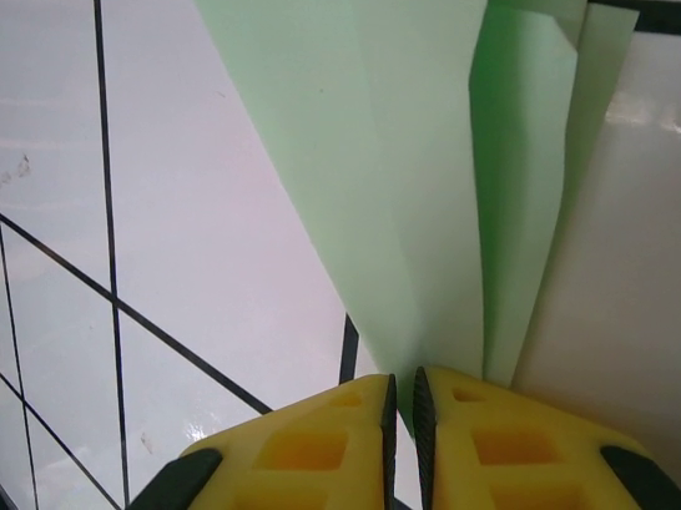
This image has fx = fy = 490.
How far from the tips of my gripper is the paper at (410, 161), in mm? Answer in JSON.
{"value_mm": 45}
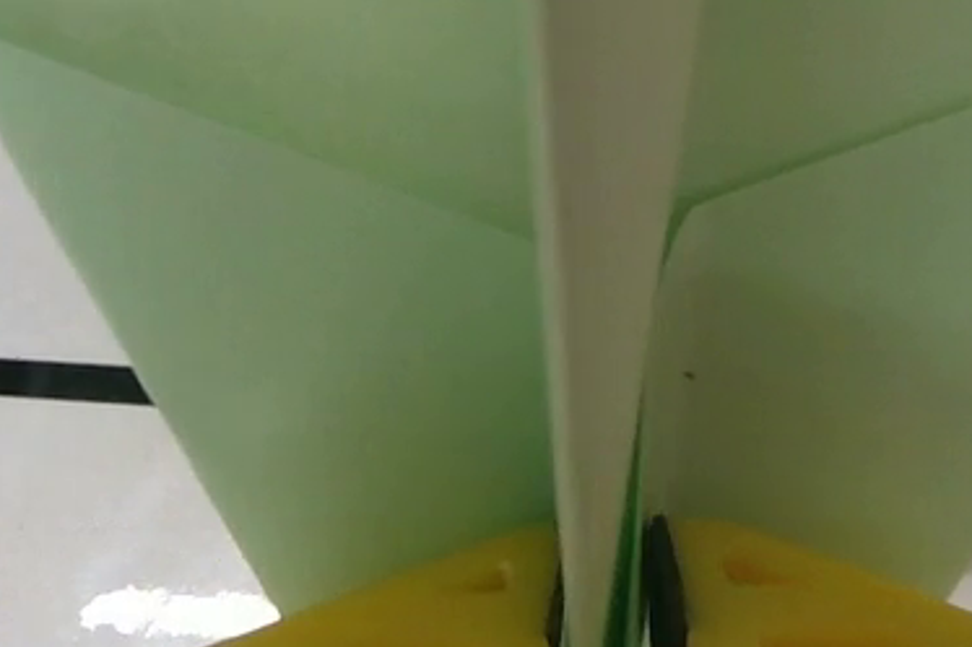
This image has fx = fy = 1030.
How far from the tips of my gripper is the paper plane at (284, 81), in mm? Answer in JSON.
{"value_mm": 53}
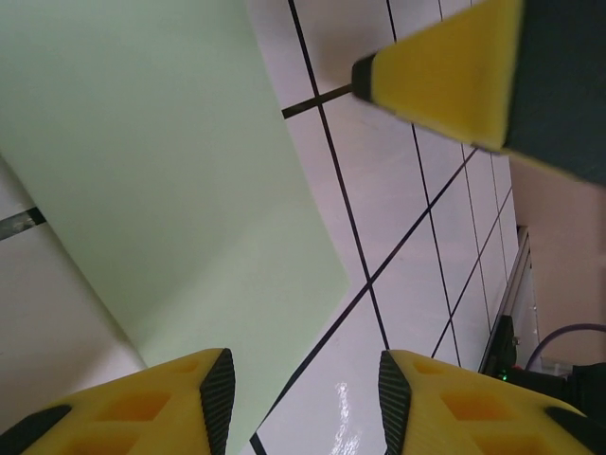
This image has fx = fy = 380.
How far from the tips of my gripper is the paper at (169, 179), in mm? Answer in JSON.
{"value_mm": 68}
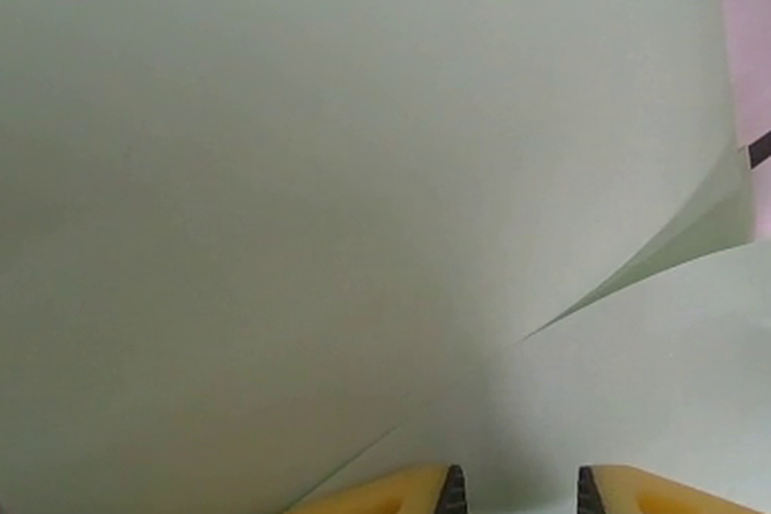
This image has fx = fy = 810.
How far from the tips of my gripper is the sheet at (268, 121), in mm? Answer in JSON.
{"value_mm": 52}
